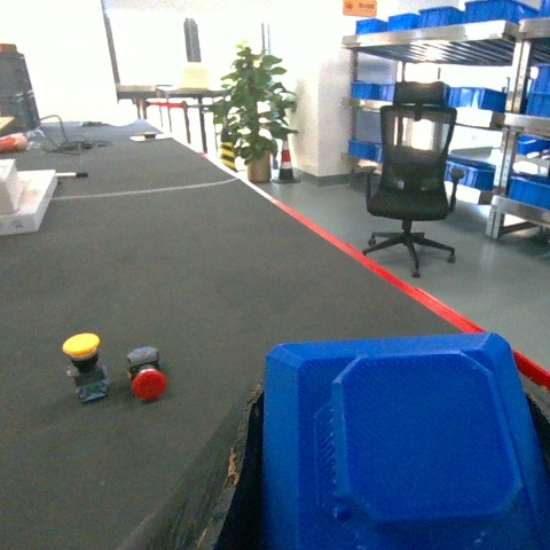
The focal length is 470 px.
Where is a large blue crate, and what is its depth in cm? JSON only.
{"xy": [402, 446], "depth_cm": 6.9}
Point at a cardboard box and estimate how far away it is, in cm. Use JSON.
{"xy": [40, 182], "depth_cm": 138.9}
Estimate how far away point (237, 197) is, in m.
1.452
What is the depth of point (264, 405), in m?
0.081
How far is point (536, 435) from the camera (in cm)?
7.7
